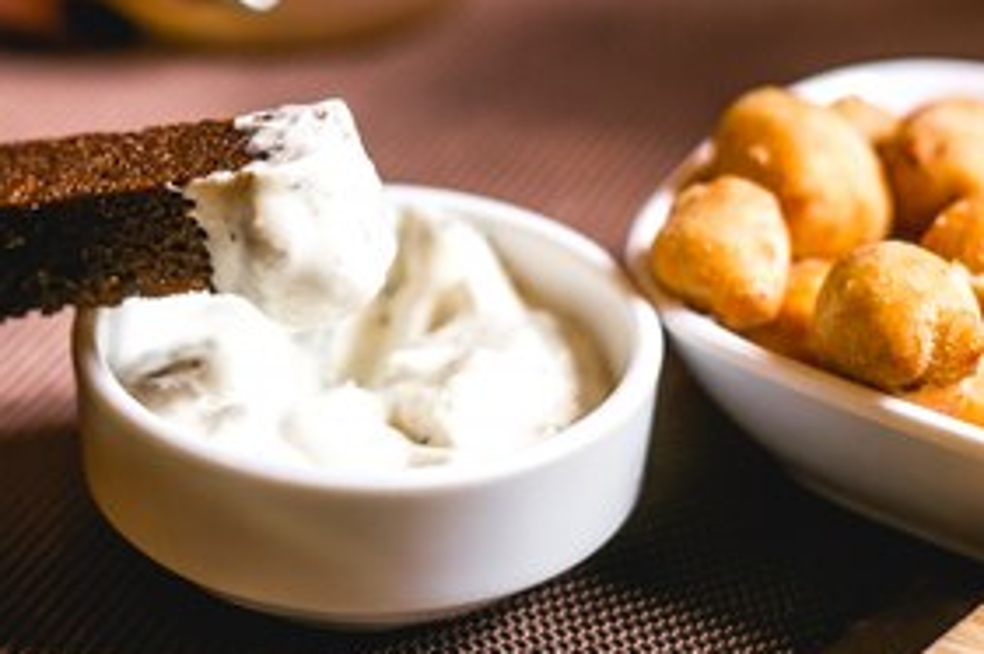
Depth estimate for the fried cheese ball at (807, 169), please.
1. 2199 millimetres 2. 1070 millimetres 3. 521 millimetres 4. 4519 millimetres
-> 3
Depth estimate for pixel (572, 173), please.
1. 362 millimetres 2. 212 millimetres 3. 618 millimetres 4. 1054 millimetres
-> 3
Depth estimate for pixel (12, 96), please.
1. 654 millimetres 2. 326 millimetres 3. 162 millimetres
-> 1
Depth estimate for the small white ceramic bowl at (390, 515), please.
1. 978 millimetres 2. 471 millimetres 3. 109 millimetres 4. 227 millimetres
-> 2
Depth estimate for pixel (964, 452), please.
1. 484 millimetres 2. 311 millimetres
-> 1
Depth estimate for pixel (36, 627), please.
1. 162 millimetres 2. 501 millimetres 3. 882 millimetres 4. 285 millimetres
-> 2
